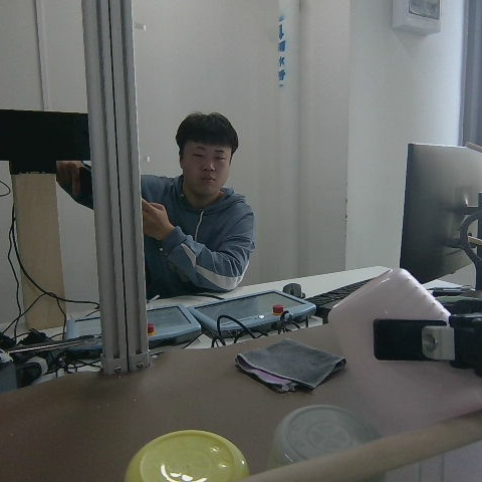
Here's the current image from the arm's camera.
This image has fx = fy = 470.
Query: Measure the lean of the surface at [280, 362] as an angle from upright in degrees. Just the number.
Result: 89
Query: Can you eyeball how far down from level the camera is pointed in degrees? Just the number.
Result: 9
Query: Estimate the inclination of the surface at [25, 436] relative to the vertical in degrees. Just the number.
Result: 90
